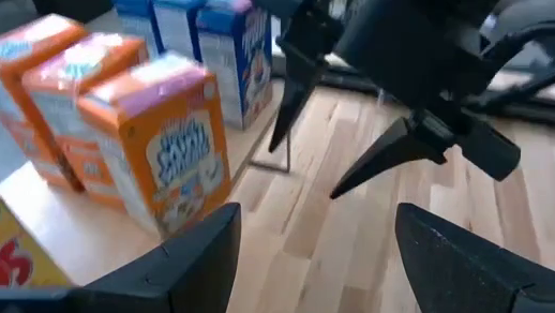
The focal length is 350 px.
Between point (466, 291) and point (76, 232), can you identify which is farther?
point (76, 232)

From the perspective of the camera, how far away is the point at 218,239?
0.082m

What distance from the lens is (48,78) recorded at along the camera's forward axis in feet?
0.708

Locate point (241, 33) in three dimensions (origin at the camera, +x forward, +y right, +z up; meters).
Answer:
(0.306, -0.031, 0.107)

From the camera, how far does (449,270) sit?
2.94 inches

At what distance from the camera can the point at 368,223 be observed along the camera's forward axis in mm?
455

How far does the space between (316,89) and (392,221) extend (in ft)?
1.111

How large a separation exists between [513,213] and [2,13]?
417.7 cm

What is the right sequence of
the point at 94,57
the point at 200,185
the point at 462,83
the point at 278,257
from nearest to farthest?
the point at 462,83, the point at 94,57, the point at 200,185, the point at 278,257

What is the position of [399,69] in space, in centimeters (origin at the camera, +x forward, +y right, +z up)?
(14.3, 5.1, 3.7)

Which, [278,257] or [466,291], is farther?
[278,257]

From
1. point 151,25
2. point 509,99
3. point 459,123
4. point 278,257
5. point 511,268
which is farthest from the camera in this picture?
point 509,99

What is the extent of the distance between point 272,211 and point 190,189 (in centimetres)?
22.5

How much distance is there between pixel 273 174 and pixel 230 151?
18.9 centimetres

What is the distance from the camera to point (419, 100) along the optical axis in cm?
14.7

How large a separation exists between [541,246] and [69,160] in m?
0.523

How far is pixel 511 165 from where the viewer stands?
7.18 inches

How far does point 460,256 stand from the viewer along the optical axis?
71mm

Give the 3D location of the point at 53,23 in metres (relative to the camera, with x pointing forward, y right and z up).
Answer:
(0.269, -0.171, 0.101)

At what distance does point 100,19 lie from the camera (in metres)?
3.234

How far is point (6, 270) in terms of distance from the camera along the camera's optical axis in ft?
0.551

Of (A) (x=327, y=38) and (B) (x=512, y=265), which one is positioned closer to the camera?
(B) (x=512, y=265)

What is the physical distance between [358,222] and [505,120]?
373mm
